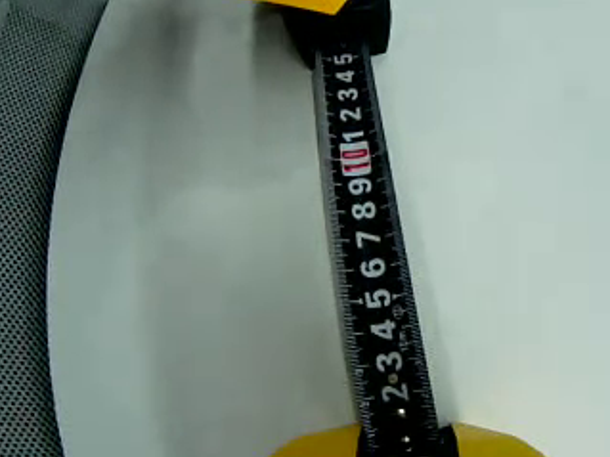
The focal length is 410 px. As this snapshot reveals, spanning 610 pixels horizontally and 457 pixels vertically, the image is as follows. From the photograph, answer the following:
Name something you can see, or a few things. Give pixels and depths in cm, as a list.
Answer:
- blade [370, 239]: 12.6 cm

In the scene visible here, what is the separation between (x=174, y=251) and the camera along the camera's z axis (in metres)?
0.167

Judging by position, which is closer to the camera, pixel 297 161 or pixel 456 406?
pixel 456 406

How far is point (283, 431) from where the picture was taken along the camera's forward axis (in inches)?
5.23

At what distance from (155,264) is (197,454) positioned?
0.080m

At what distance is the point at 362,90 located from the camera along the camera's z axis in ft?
0.468

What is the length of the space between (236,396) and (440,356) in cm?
7.7

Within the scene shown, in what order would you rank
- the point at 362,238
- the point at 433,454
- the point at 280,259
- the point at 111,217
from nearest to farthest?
1. the point at 433,454
2. the point at 362,238
3. the point at 280,259
4. the point at 111,217

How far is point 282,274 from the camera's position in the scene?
14.9cm

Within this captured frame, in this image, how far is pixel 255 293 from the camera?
15.1 cm

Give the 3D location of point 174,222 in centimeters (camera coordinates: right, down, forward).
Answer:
(-5.8, -0.3, 17.1)

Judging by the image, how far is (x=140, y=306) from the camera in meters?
0.166

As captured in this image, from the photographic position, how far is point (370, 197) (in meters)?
0.130

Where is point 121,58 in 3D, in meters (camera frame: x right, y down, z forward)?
(-0.124, -0.106, 0.226)

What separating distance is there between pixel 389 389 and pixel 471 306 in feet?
0.135

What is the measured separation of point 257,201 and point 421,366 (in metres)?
0.089

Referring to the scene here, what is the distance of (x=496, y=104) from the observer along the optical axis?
0.470 feet

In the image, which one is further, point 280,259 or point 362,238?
point 280,259
